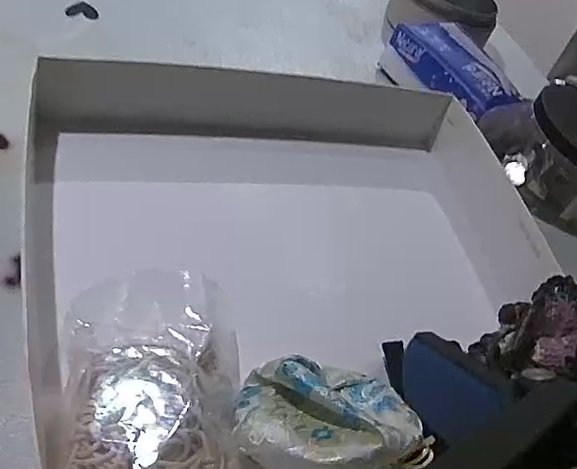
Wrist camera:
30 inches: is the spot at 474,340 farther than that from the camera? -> nope
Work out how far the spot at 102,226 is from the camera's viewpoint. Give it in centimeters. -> The depth is 34.9 centimeters.
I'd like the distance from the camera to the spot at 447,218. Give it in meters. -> Maybe 0.459 meters.
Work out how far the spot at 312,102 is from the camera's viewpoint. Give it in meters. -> 0.444 meters from the camera.
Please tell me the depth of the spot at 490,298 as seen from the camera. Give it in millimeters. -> Its depth is about 421 millimeters.
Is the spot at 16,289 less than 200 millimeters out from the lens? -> nope
